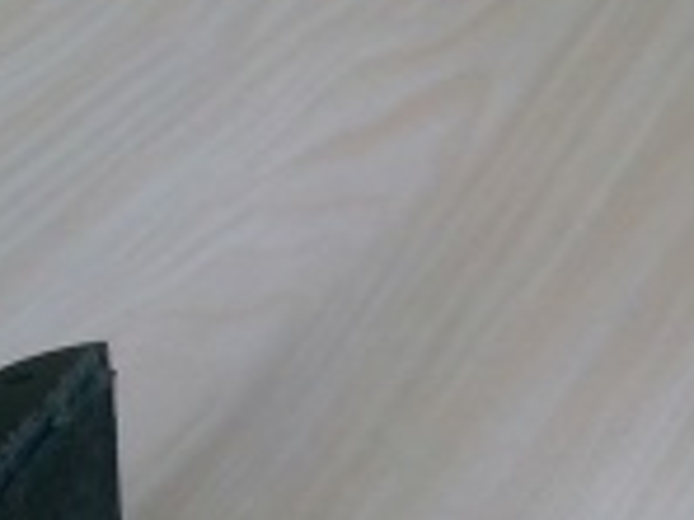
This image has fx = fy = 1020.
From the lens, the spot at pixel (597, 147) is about 12.0 in away.
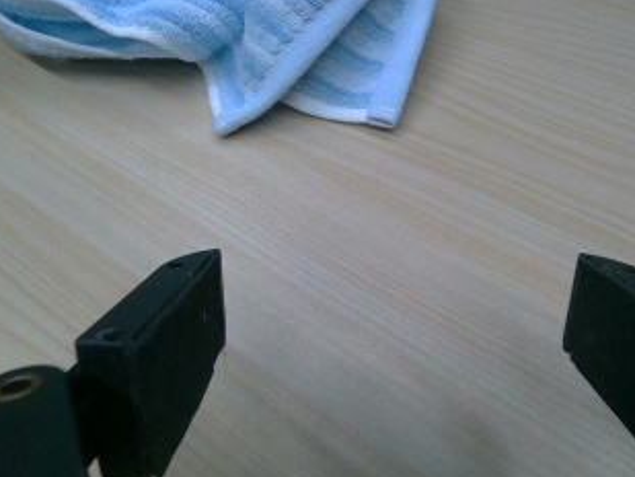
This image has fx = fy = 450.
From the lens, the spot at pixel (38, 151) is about 7.4 in away.
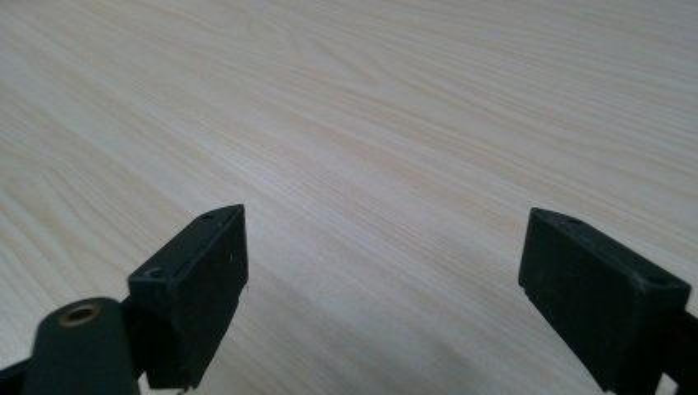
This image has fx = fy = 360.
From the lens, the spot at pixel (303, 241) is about 5.9 in away.
